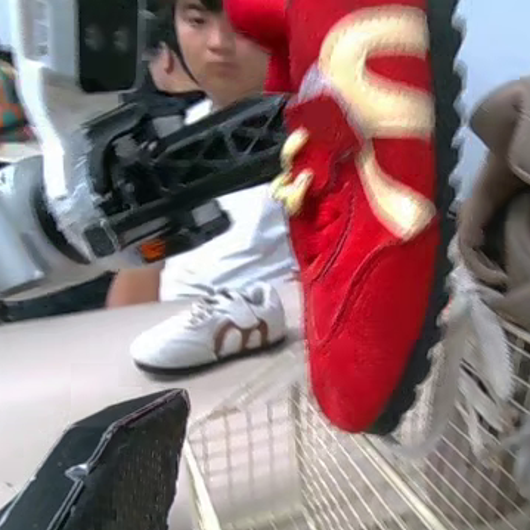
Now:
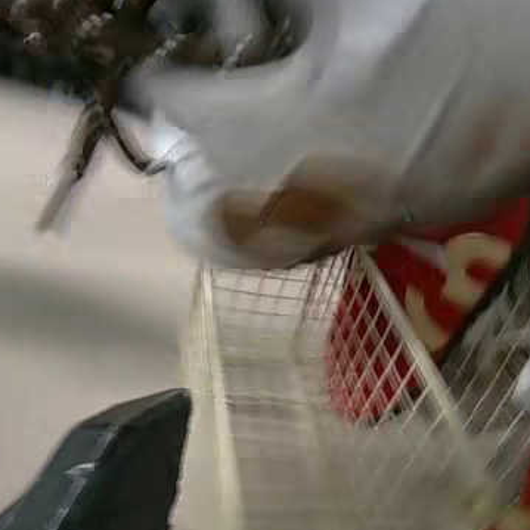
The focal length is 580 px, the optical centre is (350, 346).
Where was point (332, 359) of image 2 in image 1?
[342, 508]
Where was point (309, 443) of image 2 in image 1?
out of view
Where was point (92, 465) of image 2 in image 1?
on the gripper
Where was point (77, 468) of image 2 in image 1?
on the gripper
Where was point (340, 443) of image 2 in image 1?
out of view
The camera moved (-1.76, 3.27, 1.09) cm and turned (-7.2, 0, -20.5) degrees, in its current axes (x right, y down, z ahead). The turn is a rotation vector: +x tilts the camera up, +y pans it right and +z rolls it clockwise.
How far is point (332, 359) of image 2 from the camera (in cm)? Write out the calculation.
Match in image 1: (342, 508)
Lens distortion: small
Corrected for the turn = (342, 508) rotated by (7.2, 0, 20.5) degrees = (300, 421)
Disparity in y = 421 − 359 = 62 px
Pixels from centre = 421 − 346 = 75 px
Depth = (focal length × move down − pixels from centre × move ahead) ÷ disparity = (580 × 3.27 − 75 × 1.09) ÷ 62 = (1896.6 − 81.75) ÷ 62 = 1814.85 ÷ 62 = 29.3 cm
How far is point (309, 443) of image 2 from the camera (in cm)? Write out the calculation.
Match in image 1: out of view, so can't triangulate
Depth by eye ≈ 33.7 cm
